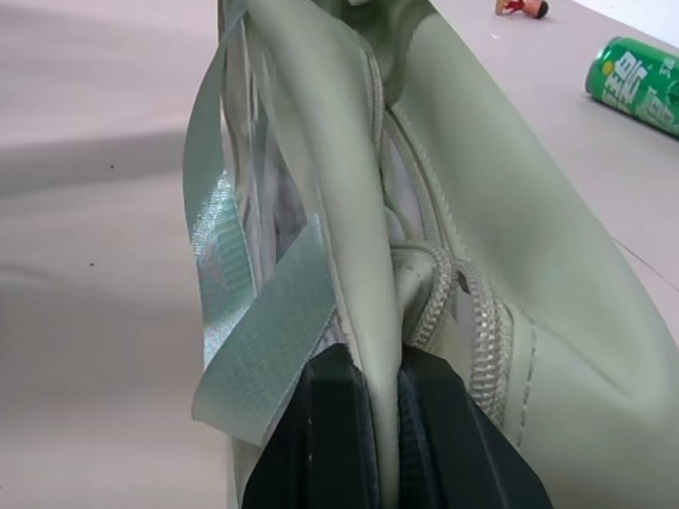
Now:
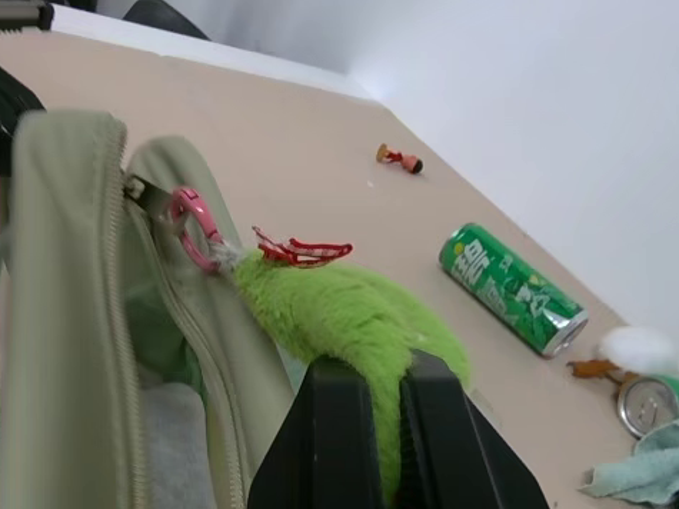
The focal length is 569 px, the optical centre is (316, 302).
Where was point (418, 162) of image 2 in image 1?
[542, 4]
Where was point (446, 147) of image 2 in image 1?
out of view
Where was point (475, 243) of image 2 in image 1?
[626, 57]
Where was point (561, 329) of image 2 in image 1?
out of view
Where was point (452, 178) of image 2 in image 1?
[583, 15]
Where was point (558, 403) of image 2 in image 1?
out of view
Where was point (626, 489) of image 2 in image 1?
out of view
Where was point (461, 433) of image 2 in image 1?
on the gripper
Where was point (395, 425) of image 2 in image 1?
on the gripper
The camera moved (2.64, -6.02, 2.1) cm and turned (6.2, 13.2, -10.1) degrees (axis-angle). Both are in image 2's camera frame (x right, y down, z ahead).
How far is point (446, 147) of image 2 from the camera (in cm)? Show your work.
Match in image 1: out of view, so can't triangulate
Estimated depth: about 85.2 cm
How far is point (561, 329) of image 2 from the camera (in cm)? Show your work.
Match in image 1: out of view, so can't triangulate
Estimated depth: about 48.5 cm
